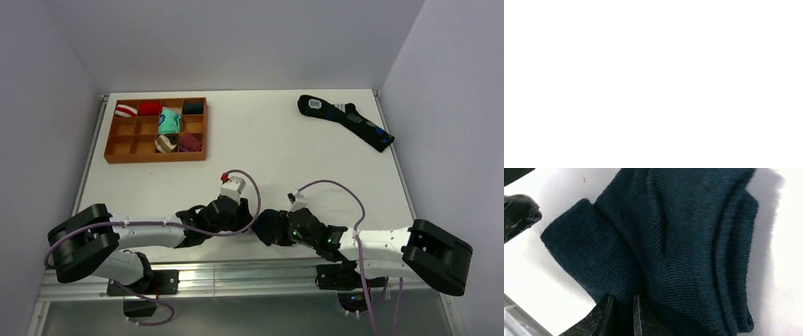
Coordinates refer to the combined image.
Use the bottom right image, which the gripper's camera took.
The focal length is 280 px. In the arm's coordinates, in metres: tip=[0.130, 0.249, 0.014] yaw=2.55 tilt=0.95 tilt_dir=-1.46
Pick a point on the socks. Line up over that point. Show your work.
Socks: at (679, 223)
Where the gripper would land: (638, 295)
Error right in the image ≈ 0.036 m
Error up in the image ≈ 0.041 m
Image right, in the arm's axes = (cos(yaw), sin(yaw)) = (cos(2.55), sin(2.55)) = (-0.830, 0.558)
Image up, in the arm's axes = (-sin(yaw), cos(yaw)) = (-0.558, -0.830)
Move = error right × image right + error up × image up = 0.036 × (-0.830, 0.558) + 0.041 × (-0.558, -0.830) = (-0.053, -0.014) m
Target = tip + move = (0.130, 0.249) + (-0.053, -0.014) = (0.077, 0.235) m
Length of the move = √((-0.053)² + (-0.014)²) = 0.055 m
Lined up before moving (within 0.02 m)? 0.055 ≥ 0.02, so no
